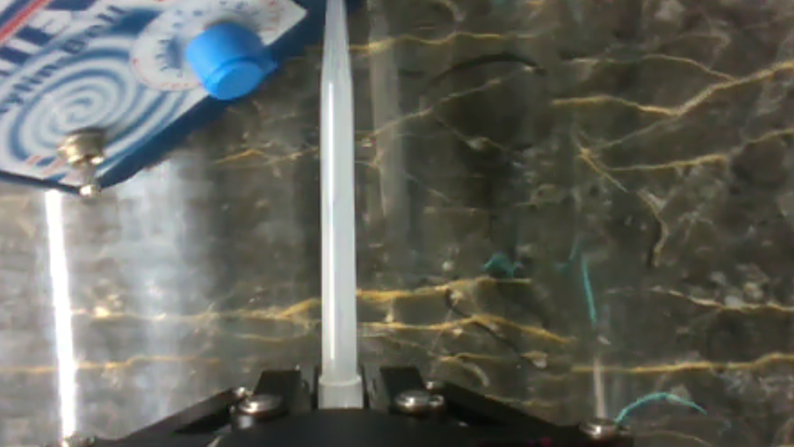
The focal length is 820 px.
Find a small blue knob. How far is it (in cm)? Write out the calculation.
Location: (228, 57)
Endpoints: (209, 27), (250, 91)
Span in pixels = sqrt((250 - 209)^2 + (91 - 27)^2) = 76 px
Real span: about 2.3 cm
Distance from the camera = focal length * real span / span in pixels = 820 * 2.3 / 76 = 24.8 cm
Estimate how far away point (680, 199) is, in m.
0.303
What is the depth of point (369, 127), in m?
0.319
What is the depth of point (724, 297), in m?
0.308
